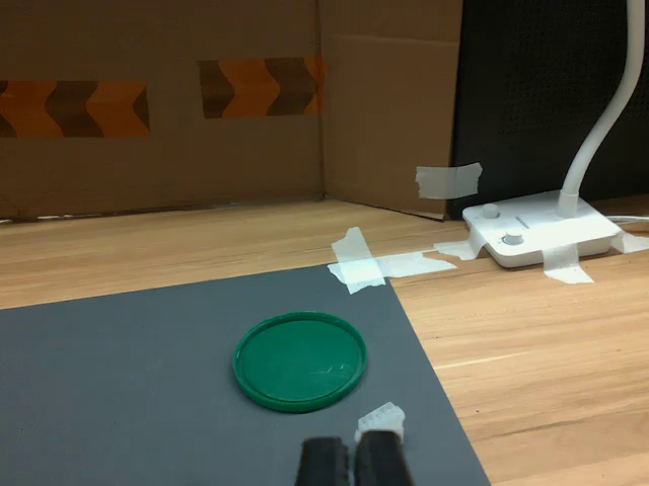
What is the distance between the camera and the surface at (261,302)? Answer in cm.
about 45.9 cm
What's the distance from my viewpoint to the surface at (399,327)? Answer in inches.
about 16.9 in
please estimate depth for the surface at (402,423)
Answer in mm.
about 336 mm
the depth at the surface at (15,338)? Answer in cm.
about 43.5 cm
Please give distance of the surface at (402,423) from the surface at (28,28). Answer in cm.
about 41.9 cm
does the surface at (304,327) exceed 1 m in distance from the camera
nope
